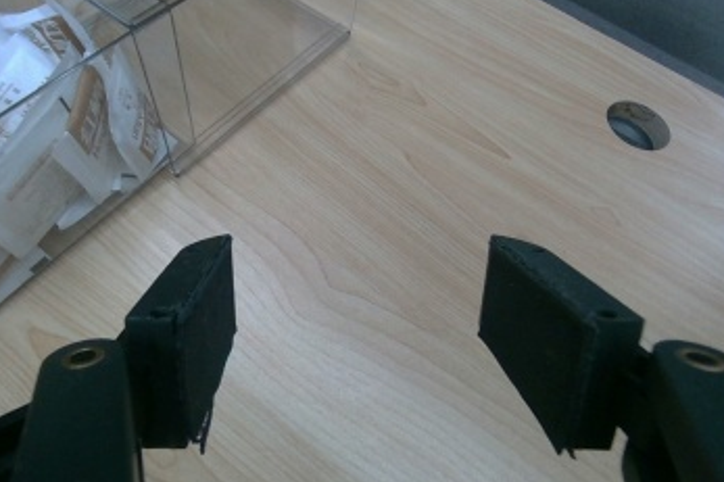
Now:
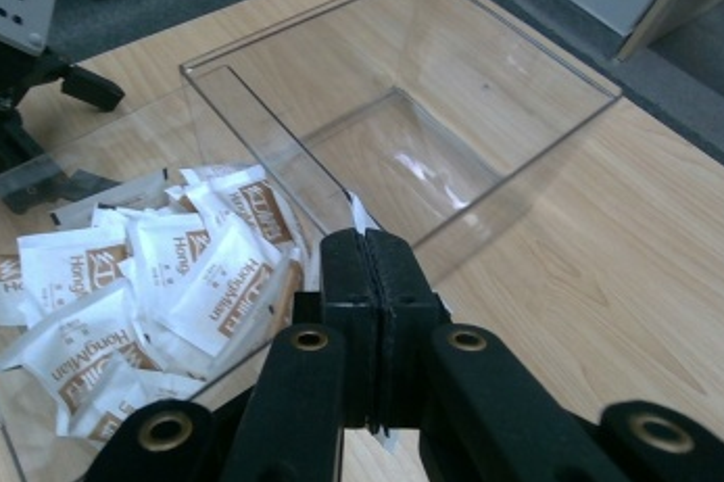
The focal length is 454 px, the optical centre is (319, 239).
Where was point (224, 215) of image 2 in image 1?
[12, 43]
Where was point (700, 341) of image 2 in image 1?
[503, 120]
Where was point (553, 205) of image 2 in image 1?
[371, 32]
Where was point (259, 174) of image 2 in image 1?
[52, 11]
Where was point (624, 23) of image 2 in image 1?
out of view
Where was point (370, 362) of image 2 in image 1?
on the gripper
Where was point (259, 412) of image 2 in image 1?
on the gripper
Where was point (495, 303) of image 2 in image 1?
[323, 116]
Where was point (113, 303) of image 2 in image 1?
out of view
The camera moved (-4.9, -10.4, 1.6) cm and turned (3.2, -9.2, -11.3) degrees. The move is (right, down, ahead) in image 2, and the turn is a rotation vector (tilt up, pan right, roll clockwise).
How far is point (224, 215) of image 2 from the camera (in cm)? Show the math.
In image 1: (12, 43)
Lens distortion: small
Corrected for the turn = (12, 43) rotated by (-3.2, 9.2, 11.3) degrees = (150, 43)
Shift in y = 43 - 215 = -172 px
Pixels from centre = 43 - 239 = -196 px
Depth = (focal length × move down - pixels from centre × move ahead) / shift = (454 × (-10.4) - (-196) × 1.6) / (-172) = (-4721.6 - (-313.6)) / (-172) = -4408 / (-172) = 25.6 cm
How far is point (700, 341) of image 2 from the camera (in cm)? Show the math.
In image 1: (503, 120)
Lens distortion: small
Corrected for the turn = (503, 120) rotated by (-3.2, 9.2, 11.3) degrees = (611, 186)
Shift in y = 186 - 341 = -155 px
Pixels from centre = 186 - 239 = -53 px
Depth = (focal length × move down - pixels from centre × move ahead) / shift = (454 × (-10.4) - (-53) × 1.6) / (-155) = (-4721.6 - (-84.8)) / (-155) = -4636.8 / (-155) = 29.9 cm
